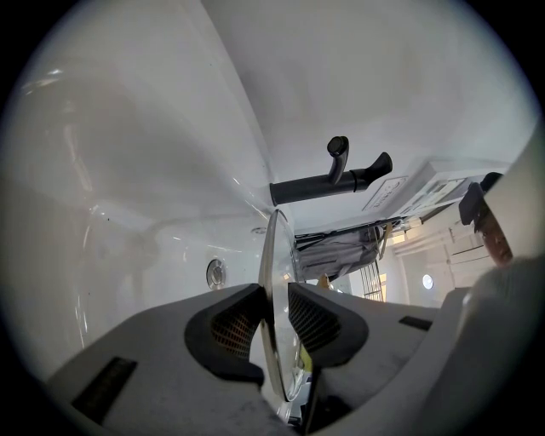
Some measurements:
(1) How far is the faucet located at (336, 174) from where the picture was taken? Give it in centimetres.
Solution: 17.4
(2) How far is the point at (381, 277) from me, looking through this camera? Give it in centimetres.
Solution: 338.6
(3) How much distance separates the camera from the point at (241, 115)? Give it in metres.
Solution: 0.112
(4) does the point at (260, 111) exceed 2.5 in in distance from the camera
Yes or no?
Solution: yes
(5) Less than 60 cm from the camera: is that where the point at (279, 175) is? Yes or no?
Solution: yes
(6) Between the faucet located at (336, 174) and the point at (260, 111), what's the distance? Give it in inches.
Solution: 5.8
